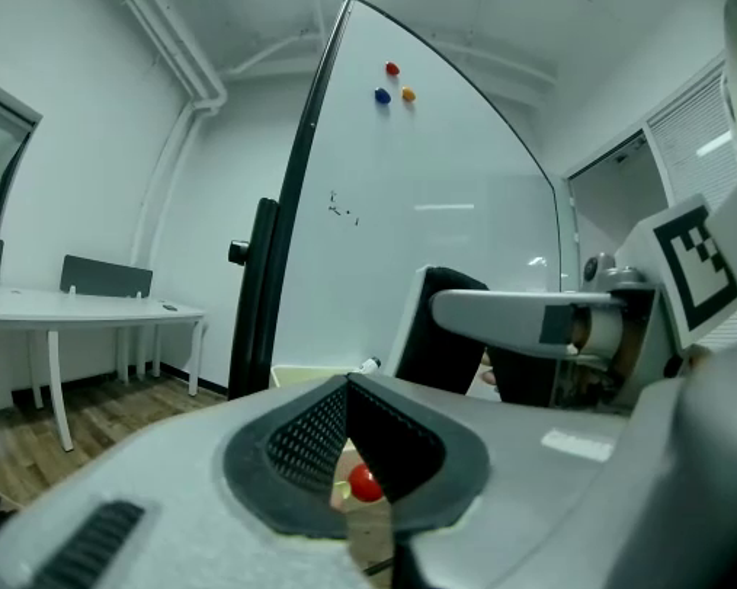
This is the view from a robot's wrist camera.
**What's the depth of the held eraser located at (444,330) in this frame, in metres? Number only.**
0.14

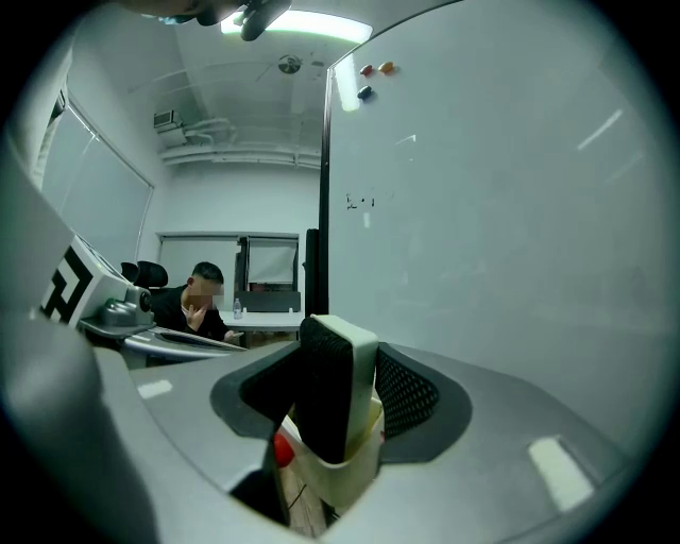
**What's the depth of the eraser located at (335,383) in this frame, in metres? Number only.**
0.09

